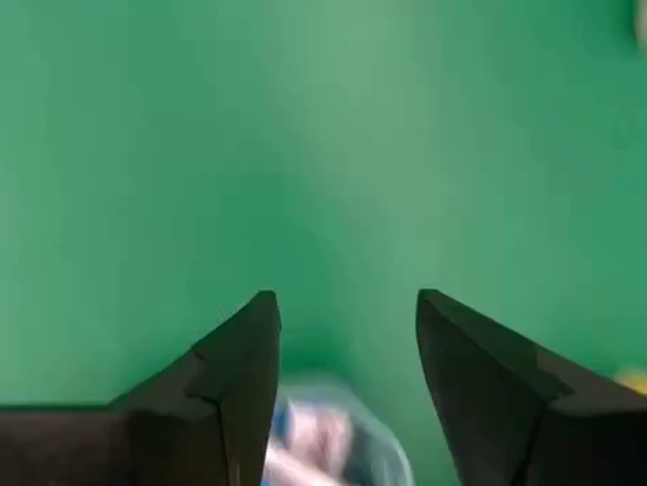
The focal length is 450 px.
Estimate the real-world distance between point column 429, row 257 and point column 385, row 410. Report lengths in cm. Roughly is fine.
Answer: My estimate is 8 cm.
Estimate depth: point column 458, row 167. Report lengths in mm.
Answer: About 222 mm from the camera.
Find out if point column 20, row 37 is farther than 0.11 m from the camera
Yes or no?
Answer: Yes
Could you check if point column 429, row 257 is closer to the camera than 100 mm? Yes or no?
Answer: No
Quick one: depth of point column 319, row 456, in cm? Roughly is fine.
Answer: Maybe 21 cm.
